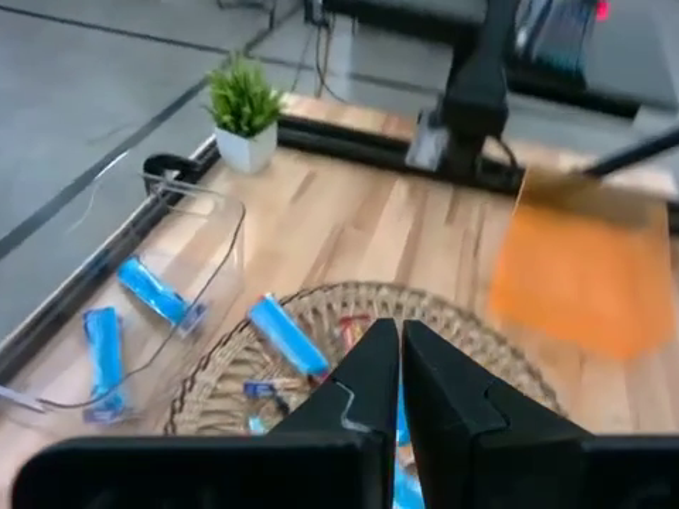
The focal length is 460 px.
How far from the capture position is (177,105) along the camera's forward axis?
2.565m

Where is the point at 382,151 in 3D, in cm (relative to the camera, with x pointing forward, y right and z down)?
(73.0, 6.9, -16.3)

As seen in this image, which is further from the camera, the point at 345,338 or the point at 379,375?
the point at 345,338

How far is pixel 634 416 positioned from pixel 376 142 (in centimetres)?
52.1

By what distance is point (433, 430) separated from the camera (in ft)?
0.245

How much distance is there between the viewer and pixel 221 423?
0.416 meters

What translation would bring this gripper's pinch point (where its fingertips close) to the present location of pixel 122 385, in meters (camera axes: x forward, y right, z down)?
(0.315, -0.213, 0.100)

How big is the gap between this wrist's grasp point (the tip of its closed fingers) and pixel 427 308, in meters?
0.424

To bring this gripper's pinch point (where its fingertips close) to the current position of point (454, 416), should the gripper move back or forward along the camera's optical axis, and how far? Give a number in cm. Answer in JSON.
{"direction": "back", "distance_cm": 4.6}

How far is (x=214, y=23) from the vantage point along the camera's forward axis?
11.177 feet

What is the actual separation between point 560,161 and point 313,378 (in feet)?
1.911

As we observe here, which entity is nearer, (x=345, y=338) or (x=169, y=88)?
(x=345, y=338)

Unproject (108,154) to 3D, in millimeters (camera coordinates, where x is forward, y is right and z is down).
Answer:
(2218, -1099, -474)

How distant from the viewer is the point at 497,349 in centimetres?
48.6

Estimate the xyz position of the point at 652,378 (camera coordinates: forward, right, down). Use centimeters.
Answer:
(47.2, 33.6, 13.3)

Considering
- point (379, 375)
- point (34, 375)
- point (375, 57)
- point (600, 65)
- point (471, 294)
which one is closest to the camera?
point (379, 375)

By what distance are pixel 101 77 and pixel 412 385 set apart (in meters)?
3.199

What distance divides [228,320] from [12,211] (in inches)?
74.35

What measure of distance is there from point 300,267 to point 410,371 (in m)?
0.480

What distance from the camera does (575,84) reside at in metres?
0.836

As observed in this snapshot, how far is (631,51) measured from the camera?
0.964m

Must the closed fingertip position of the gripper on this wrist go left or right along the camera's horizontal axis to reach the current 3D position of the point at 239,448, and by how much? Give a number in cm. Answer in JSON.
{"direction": "left", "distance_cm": 2.2}

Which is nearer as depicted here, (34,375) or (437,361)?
(437,361)

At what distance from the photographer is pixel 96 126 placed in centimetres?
238.8

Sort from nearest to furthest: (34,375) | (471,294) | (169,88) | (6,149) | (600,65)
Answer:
(34,375) < (471,294) < (600,65) < (6,149) < (169,88)

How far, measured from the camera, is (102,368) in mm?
426

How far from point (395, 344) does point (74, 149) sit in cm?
255.9
